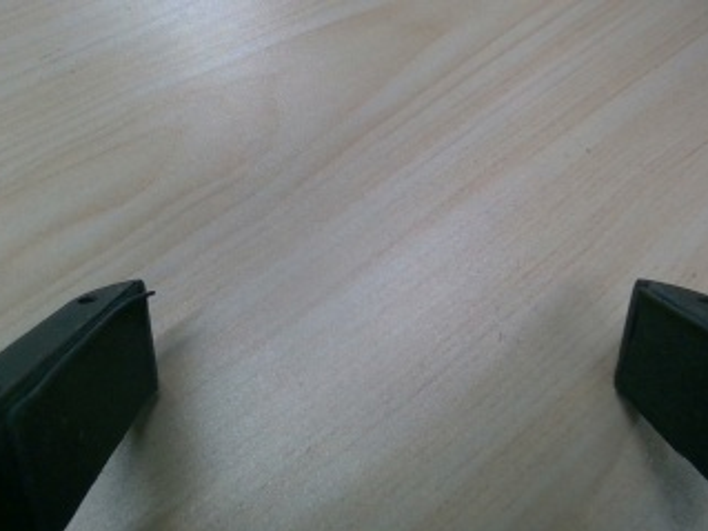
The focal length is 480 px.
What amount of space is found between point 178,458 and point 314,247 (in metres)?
0.052

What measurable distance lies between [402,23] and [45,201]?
4.39 inches

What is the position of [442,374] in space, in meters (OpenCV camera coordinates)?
(0.018, 0.022, 0.098)

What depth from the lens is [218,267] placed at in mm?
107

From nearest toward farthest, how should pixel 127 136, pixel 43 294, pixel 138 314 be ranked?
pixel 138 314, pixel 43 294, pixel 127 136

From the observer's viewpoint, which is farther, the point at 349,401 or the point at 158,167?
the point at 158,167

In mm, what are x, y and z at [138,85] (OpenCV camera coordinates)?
(-60, -50, 132)

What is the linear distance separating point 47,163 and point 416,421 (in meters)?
0.109

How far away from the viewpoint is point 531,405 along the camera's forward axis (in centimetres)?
9.6

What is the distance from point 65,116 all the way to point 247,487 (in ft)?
0.351

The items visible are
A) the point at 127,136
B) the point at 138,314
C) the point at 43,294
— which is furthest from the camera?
the point at 127,136

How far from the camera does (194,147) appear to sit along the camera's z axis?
122 mm

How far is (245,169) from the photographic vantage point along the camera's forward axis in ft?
0.393

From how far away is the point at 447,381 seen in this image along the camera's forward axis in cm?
9.7

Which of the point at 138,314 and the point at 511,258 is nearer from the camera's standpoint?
the point at 138,314

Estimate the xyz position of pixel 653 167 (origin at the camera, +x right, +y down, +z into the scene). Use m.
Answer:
(0.075, -0.025, 0.124)

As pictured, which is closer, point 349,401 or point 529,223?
point 349,401

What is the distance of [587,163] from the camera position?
12.4 cm

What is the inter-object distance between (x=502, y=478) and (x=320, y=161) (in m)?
0.081

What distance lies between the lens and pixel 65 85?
13.2 cm

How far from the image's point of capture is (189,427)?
91mm

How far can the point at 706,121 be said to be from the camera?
132mm
